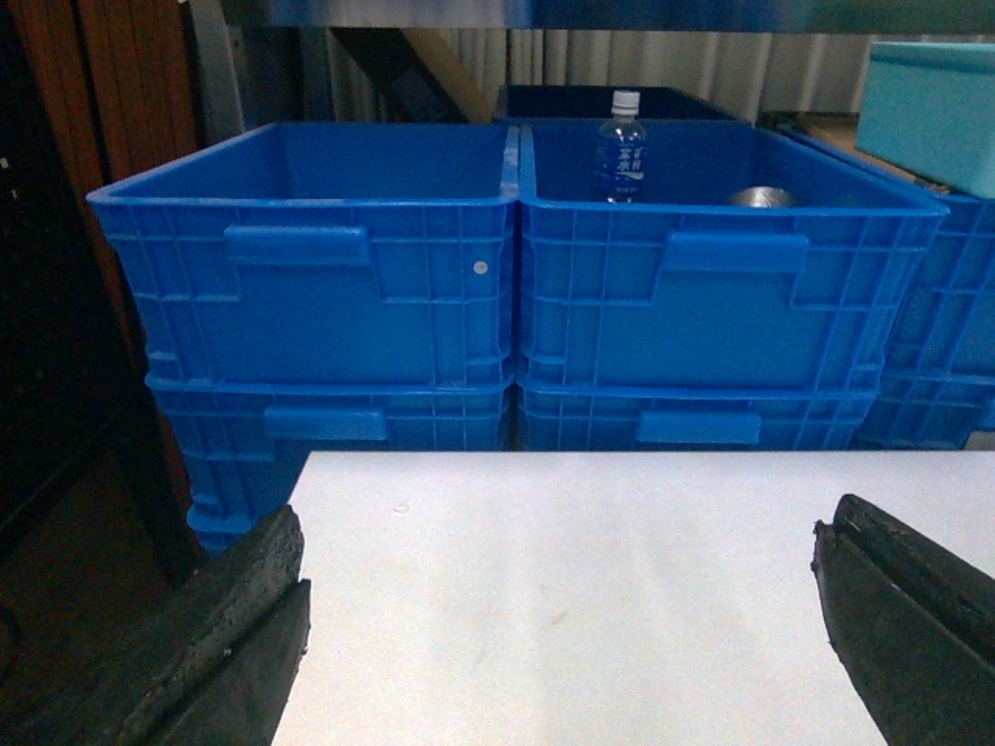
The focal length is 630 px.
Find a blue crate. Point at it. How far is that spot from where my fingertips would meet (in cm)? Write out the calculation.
Where the fingertips would meet: at (566, 529), depth ≈ 10.0 cm
Blue crate: at (296, 252), depth ≈ 44.6 cm
Ahead = object depth − fingertip depth = 44.6 − 10.0 = 34.6 cm
Right of the fingertips ≈ -16.1 cm
Down from the fingertips ≈ -11.8 cm
Total distance = √(ahead² + right² + down²) = √(34.6² + (-16.1)² + (-11.8)²) = 39.9 cm
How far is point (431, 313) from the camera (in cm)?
48.4
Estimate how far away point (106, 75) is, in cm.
76.7
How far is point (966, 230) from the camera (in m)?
0.496
